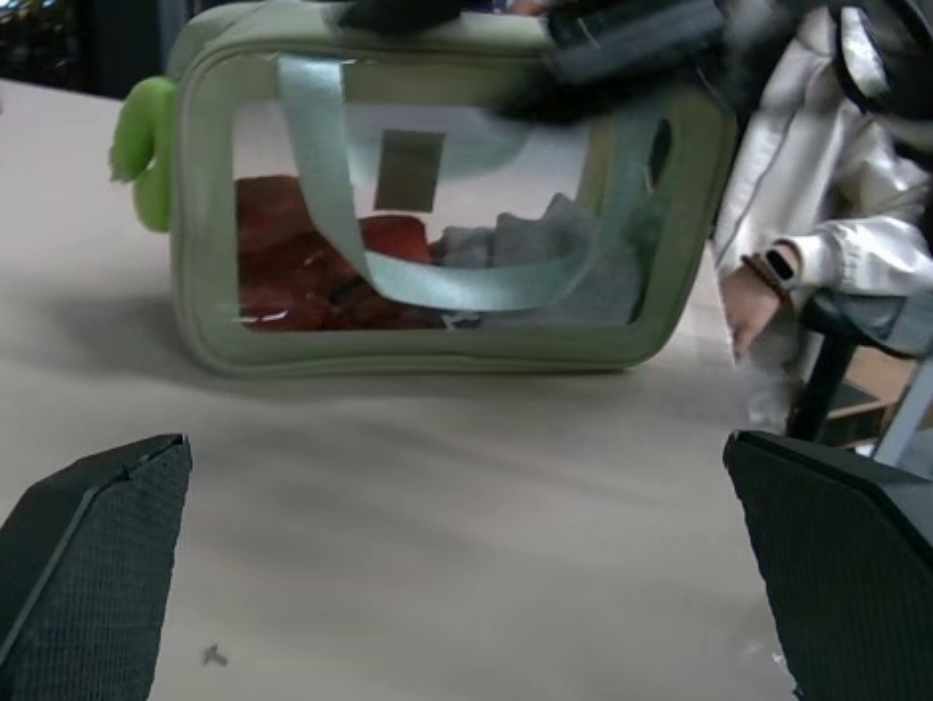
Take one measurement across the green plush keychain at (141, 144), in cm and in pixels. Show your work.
Physical size: about 6.2 cm
Edge pixels: (138, 214), (145, 79)
Size in the image = sqrt((145 - 138)^2 + (214 - 79)^2) = 135 px
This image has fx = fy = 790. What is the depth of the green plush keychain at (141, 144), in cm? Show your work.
Depth = focal length * physical size / size in the image = 790 * 6.2 / 135 = 36.3 cm
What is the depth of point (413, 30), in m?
0.300
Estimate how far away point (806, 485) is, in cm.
8.5
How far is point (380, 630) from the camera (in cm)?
25.6
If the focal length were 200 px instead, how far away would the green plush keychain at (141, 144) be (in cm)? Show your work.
Depth = focal length * physical size / size in the image = 200 * 6.2 / 135 = 9.2 cm
